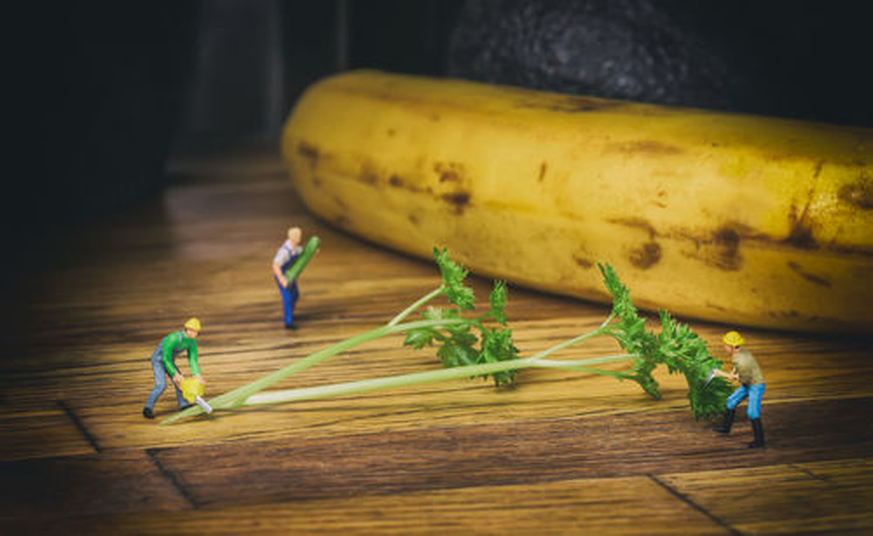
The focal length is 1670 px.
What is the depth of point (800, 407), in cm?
28.5
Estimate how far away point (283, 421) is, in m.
0.28
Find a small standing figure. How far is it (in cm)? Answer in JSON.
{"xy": [746, 386], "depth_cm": 27.0}
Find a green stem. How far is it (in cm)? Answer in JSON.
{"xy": [419, 379], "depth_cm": 27.9}
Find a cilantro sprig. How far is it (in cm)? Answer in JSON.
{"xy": [501, 353], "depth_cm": 28.9}
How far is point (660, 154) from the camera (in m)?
0.34
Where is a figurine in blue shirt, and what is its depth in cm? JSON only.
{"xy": [280, 271], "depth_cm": 33.1}
